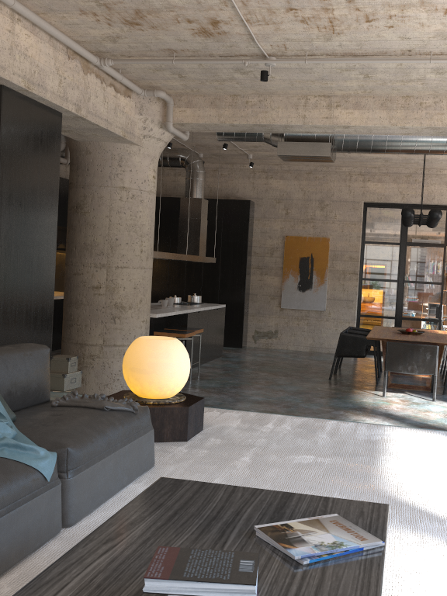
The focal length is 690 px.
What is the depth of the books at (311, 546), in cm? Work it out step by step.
Endpoints: (255, 528), (383, 546)
Real size ≈ 40.8 cm
Size in the image = √((383 - 255)² + (546 - 528)²) = 129 px
Depth = focal length × real size / size in the image = 690 × 40.8 / 129 = 218.2 cm
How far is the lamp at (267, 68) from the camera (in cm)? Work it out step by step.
Endpoints: (272, 56), (263, 81)
Real size ≈ 25.7 cm
Size in the image = √((272 - 263)² + (81 - 56)²) = 27 px
Depth = focal length × real size / size in the image = 690 × 25.7 / 27 = 656.8 cm
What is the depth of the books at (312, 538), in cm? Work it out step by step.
Endpoints: (255, 526), (384, 544)
Real size ≈ 41.1 cm
Size in the image = √((384 - 255)² + (544 - 526)²) = 130 px
Depth = focal length × real size / size in the image = 690 × 41.1 / 130 = 218.1 cm
